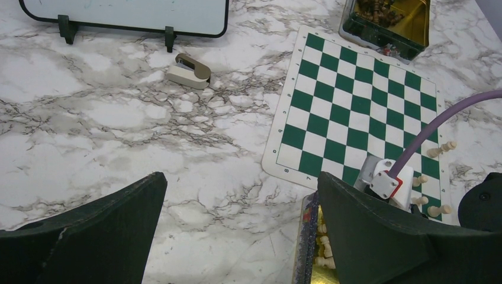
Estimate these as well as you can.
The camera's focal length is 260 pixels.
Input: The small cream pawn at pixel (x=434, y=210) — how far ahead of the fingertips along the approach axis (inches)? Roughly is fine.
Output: 4 inches forward.
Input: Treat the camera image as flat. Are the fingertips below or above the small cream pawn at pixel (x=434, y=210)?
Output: In the camera image, the fingertips are above the small cream pawn at pixel (x=434, y=210).
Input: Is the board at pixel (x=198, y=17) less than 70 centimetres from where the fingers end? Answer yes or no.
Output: Yes
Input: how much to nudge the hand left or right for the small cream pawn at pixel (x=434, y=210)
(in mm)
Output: Roughly 304 millimetres right for the small cream pawn at pixel (x=434, y=210).
